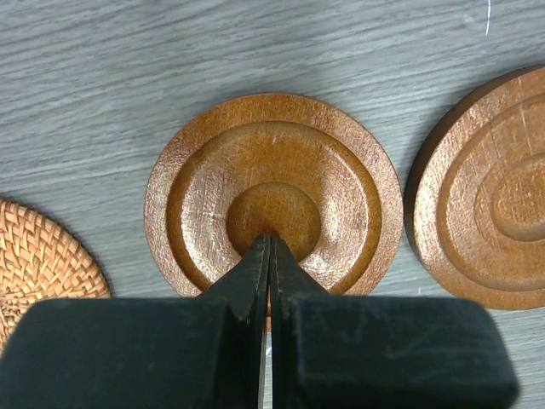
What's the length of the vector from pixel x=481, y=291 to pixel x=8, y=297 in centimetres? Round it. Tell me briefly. Roughly 22 centimeters in a straight line.
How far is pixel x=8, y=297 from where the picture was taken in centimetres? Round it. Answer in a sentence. That's 16 centimeters.
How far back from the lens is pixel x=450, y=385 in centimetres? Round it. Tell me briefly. Around 3 centimeters.
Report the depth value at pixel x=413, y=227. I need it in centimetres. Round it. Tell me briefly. 14 centimeters, roughly.
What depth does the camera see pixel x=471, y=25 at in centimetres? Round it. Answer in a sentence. I'd estimate 12 centimeters.
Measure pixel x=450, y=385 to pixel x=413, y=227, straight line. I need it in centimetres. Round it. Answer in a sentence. I get 12 centimeters.
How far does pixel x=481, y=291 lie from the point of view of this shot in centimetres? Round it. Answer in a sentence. It's roughly 15 centimeters from the lens.
